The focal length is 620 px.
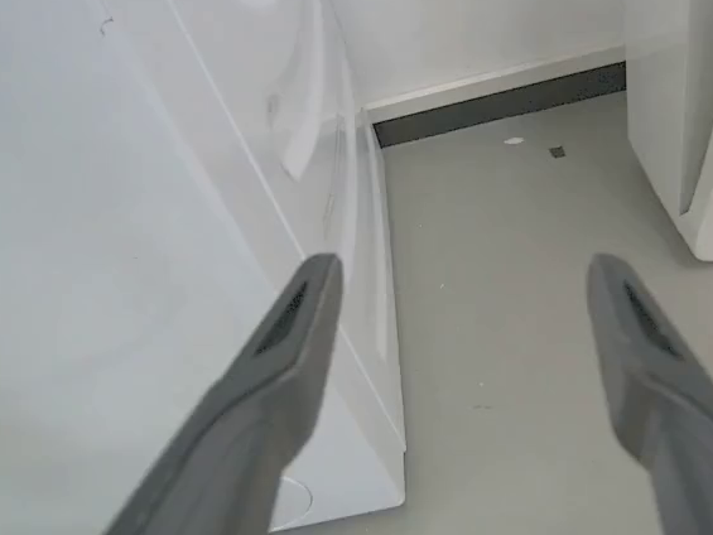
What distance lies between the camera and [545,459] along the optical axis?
48.9 cm

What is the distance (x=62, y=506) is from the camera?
44.6 cm

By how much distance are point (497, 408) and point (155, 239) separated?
357 mm

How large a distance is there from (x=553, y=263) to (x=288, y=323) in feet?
1.861

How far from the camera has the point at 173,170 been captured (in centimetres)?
25.3

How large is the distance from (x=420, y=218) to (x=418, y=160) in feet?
0.395

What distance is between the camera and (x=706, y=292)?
21.14 inches

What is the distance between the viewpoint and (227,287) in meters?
0.300

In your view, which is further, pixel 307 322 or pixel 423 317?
pixel 423 317

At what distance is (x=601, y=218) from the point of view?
2.110ft

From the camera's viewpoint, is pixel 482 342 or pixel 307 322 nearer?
pixel 307 322

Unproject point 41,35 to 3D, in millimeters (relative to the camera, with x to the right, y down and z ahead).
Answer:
(-102, -76, 214)

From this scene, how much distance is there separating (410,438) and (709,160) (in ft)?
1.126

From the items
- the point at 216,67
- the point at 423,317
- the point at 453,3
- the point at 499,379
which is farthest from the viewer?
the point at 453,3

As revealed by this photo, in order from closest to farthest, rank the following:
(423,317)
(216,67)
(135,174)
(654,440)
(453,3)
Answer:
(654,440)
(135,174)
(216,67)
(423,317)
(453,3)

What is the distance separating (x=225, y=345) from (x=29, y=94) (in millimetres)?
148

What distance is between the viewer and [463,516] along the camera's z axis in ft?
1.583

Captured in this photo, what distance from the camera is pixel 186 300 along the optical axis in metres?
0.306

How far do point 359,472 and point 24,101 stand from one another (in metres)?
0.308

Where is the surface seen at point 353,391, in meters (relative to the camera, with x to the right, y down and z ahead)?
(0.000, 0.078, 0.402)

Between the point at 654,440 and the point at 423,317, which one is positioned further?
the point at 423,317

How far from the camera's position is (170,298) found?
304 millimetres

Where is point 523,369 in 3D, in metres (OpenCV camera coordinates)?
(0.151, 0.092, 0.553)
